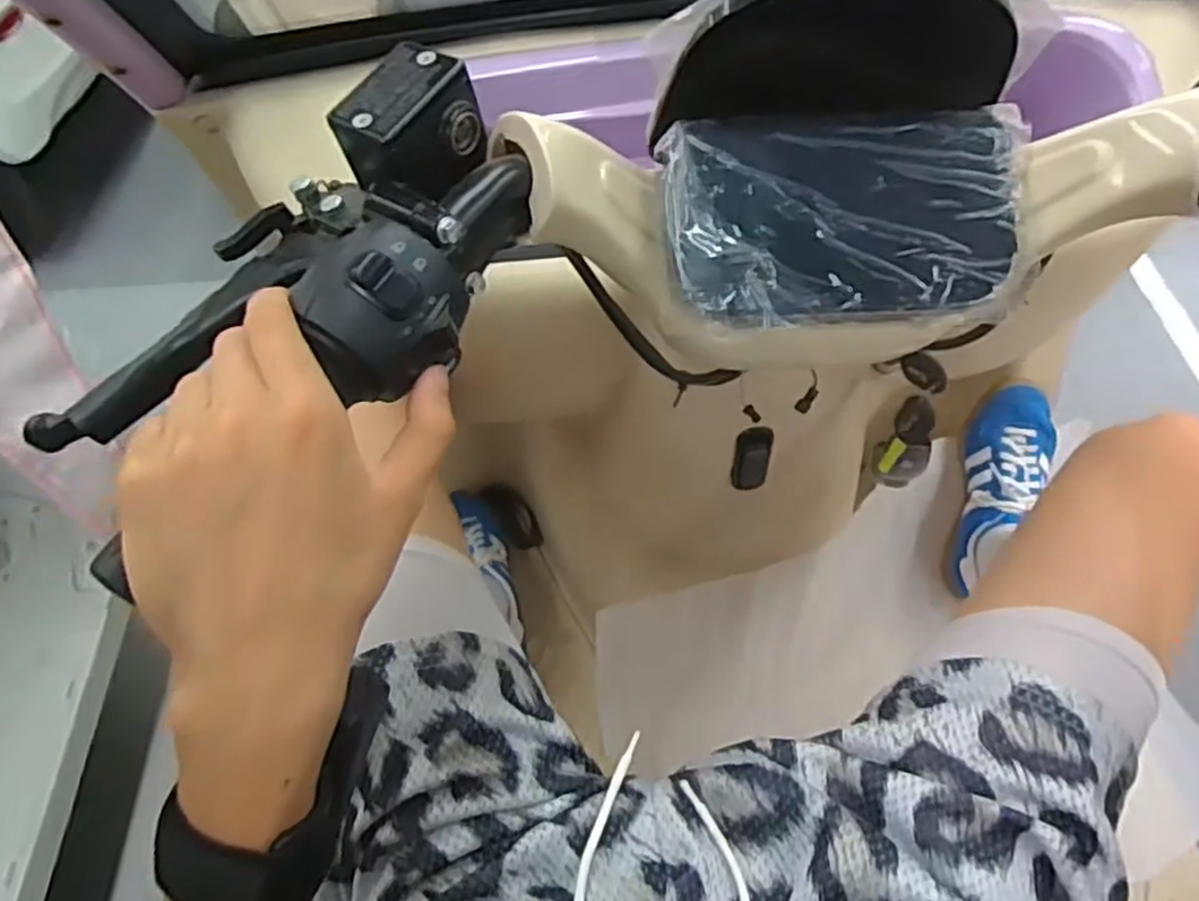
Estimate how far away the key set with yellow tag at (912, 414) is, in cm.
61.0
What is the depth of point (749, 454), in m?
0.64
